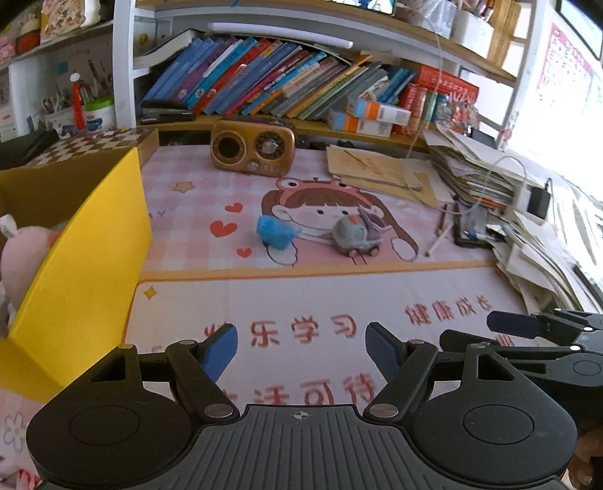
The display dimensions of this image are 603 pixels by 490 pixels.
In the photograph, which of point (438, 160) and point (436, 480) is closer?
point (436, 480)

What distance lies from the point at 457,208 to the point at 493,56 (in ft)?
1.637

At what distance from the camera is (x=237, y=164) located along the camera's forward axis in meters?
0.431

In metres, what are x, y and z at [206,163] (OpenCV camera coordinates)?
(-0.171, -0.173, 0.461)

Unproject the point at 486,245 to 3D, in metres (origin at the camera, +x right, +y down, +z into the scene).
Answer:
(0.305, -0.024, 0.394)

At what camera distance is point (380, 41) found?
0.555m

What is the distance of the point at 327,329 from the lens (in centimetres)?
25.1

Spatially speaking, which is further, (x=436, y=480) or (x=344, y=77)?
(x=344, y=77)

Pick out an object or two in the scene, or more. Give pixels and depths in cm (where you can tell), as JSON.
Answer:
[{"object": "yellow cardboard box", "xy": [87, 264], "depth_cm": 15.3}, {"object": "grey plush toy", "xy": [356, 236], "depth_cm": 31.3}, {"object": "pink plush toy", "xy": [23, 256]}, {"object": "pink printed desk mat", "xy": [324, 302], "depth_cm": 27.4}]

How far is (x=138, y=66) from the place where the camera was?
40.5 centimetres

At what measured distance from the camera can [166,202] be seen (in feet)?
1.182

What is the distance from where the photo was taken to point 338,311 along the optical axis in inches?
10.57

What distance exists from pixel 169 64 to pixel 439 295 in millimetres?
696

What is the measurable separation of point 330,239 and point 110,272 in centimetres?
25.0

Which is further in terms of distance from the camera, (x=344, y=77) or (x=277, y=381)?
(x=344, y=77)

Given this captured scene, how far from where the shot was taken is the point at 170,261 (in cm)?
28.2

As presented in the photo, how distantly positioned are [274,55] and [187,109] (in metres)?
0.226

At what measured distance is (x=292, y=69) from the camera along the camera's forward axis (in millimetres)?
518
